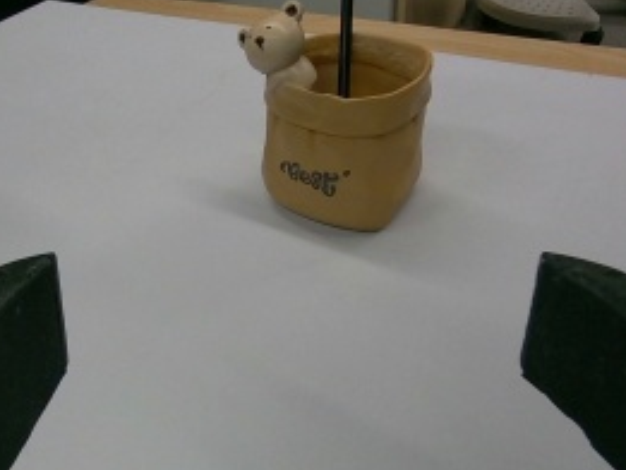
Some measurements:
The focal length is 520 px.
Guess how far the surface at (346, 111) is from the lens. Answer in inches. Answer: Roughly 8.9 in.
Please tell me the depth of the surface at (125, 365) as seen from the camera. Answer in inches. Answer: Roughly 8.6 in.
From this vantage point, how far off is the surface at (452, 267)? Answer in inches. Answer: 10.0 in from the camera.
Given 20 in, is the surface at (576, 104) nearer the camera than that? Answer: yes
Depth of the surface at (63, 255) from the viewer? Answer in inches. Answer: The depth is 10.7 in.
